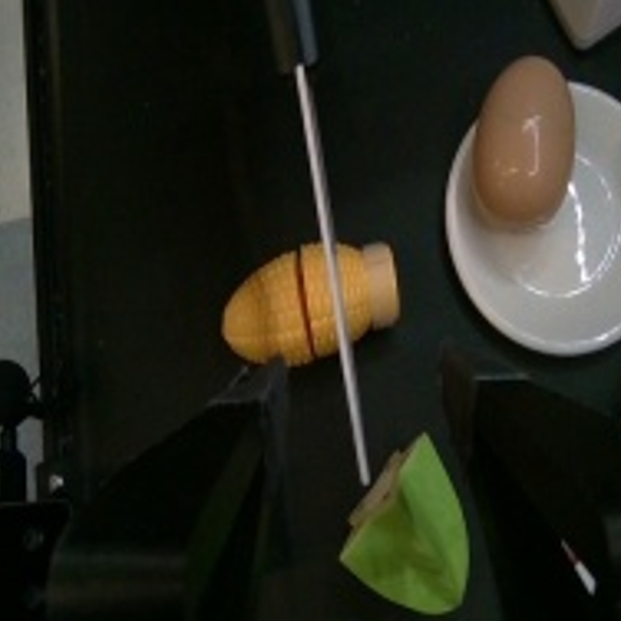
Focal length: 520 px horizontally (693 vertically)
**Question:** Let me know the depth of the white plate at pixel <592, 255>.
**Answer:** about 23.1 cm

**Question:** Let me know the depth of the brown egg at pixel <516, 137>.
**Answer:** about 21.3 cm

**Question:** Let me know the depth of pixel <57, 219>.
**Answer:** about 30.8 cm

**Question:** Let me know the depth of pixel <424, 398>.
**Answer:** about 23.9 cm

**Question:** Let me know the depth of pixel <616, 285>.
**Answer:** about 22.4 cm

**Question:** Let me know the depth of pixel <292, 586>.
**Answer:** about 23.5 cm

